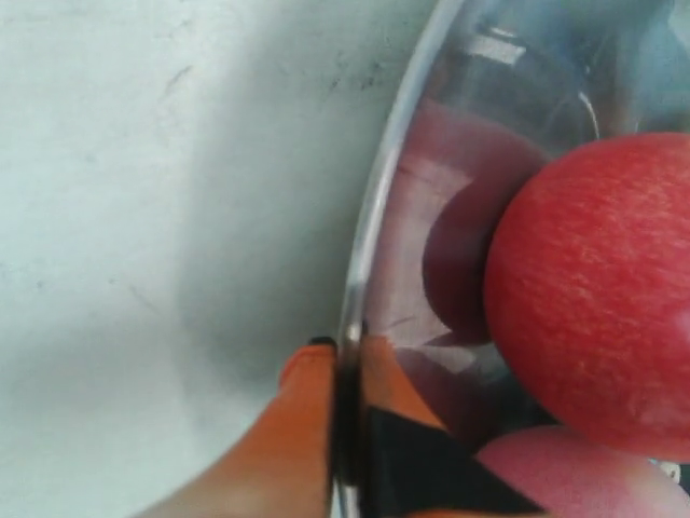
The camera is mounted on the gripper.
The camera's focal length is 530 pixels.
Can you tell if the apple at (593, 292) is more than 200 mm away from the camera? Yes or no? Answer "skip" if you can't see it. no
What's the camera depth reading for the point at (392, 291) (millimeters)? 124
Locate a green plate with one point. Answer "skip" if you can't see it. skip
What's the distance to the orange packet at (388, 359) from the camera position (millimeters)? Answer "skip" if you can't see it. skip
